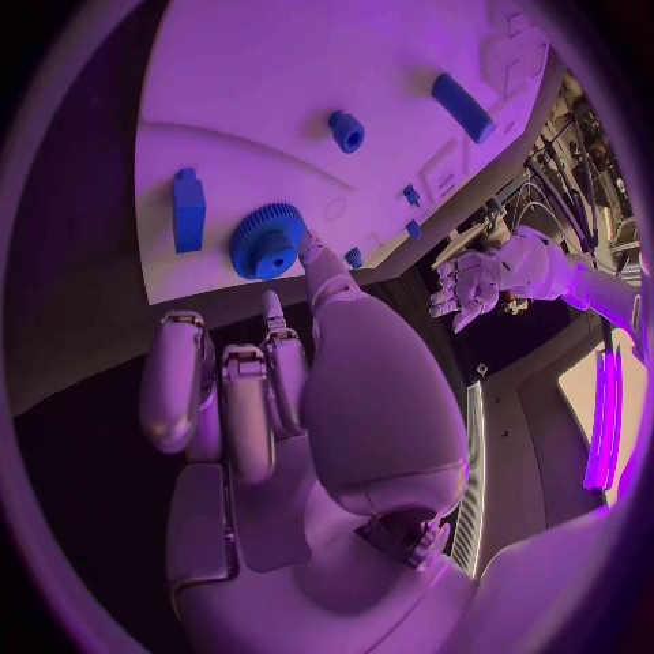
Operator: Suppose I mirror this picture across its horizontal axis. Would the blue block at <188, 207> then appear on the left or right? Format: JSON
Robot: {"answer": "left"}
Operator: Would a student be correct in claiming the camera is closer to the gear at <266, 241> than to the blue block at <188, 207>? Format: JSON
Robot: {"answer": "no"}
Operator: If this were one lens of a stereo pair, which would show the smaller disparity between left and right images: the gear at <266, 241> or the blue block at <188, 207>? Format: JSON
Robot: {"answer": "the gear"}
